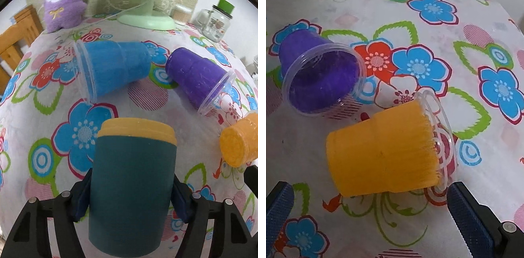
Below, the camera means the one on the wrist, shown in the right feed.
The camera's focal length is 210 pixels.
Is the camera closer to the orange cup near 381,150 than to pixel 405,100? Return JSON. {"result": true}
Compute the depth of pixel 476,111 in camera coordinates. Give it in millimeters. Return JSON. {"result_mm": 216}
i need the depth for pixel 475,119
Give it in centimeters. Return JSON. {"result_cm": 21.2}
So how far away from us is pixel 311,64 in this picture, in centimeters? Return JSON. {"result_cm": 19.3}
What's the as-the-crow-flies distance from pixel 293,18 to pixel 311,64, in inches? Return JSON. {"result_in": 5.7}
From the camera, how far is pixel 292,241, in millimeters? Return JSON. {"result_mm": 145}
